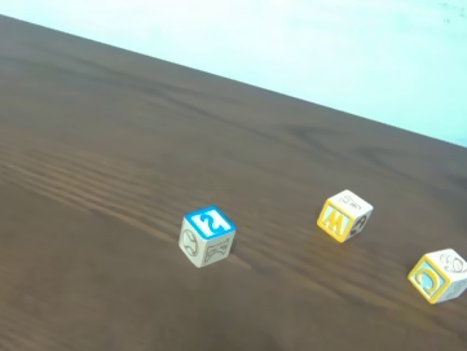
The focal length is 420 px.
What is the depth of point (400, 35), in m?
0.532
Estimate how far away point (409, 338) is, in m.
0.301
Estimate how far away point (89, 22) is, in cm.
63.0
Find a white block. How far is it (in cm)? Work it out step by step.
Pixel: (443, 275)
Edges: (422, 256), (460, 294)
Size in the image = sqrt((460 - 422)^2 + (294 - 256)^2) = 54 px
Real size: about 4.1 cm
Depth = focal length * real size / size in the image = 420 * 4.1 / 54 = 31.9 cm
